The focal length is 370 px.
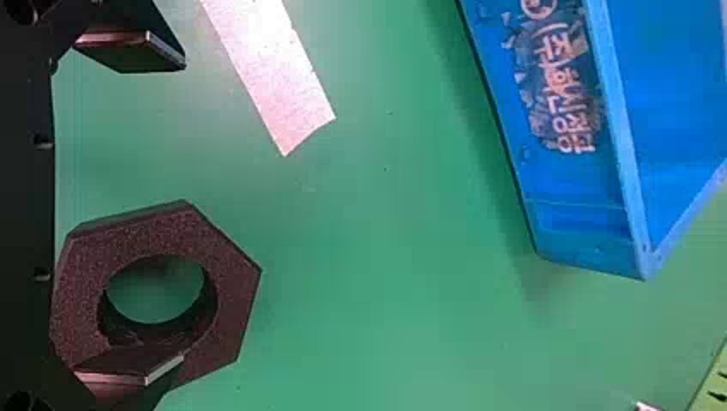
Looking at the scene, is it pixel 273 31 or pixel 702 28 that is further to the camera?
pixel 702 28

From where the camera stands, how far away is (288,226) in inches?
10.02

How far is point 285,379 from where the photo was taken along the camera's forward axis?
262 mm

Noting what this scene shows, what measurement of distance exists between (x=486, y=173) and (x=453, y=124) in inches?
2.40

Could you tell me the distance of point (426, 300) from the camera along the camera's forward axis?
12.80 inches

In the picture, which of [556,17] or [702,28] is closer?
[556,17]

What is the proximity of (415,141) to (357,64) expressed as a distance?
7.7 cm

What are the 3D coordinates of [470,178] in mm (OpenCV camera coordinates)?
(97, -28, 342)

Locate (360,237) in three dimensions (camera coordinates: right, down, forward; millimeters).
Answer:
(-3, 22, 285)

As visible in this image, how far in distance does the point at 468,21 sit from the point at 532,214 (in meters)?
0.190

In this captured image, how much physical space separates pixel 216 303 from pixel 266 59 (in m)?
0.154

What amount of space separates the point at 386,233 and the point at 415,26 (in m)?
0.169

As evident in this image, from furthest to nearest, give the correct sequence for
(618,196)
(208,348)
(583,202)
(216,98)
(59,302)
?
(583,202)
(618,196)
(216,98)
(208,348)
(59,302)

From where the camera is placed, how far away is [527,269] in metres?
0.396

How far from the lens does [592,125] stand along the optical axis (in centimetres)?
29.1

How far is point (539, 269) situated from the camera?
40.6 cm

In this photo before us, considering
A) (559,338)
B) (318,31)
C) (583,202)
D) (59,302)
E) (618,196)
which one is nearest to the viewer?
(59,302)

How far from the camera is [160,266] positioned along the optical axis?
0.214m

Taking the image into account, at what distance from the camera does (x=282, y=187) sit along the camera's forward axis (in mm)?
250

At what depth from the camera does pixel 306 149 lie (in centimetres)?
25.7

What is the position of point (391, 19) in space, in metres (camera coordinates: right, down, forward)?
(0.020, -0.147, 0.285)

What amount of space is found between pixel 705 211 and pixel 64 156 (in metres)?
0.872

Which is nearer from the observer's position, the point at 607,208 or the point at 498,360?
the point at 607,208
